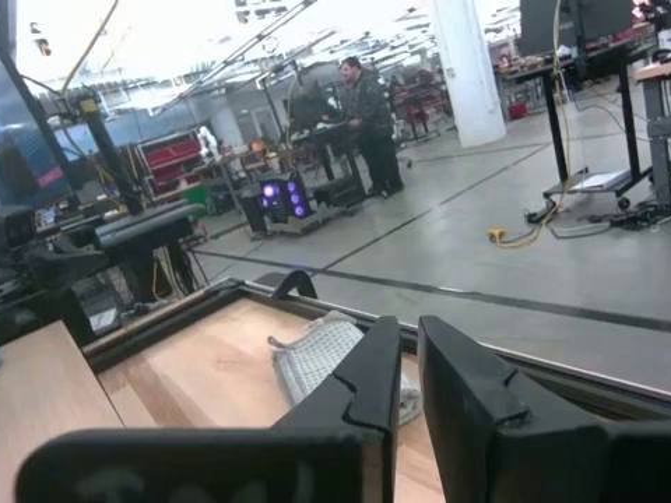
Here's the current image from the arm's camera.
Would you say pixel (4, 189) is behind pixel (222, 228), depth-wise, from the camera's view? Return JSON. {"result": false}
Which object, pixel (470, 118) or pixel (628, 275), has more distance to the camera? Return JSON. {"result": "pixel (470, 118)"}
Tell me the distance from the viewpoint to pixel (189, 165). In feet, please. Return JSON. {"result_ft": 17.1}
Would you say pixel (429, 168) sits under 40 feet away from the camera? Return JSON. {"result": true}
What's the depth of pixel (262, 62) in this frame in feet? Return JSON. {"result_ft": 17.1}
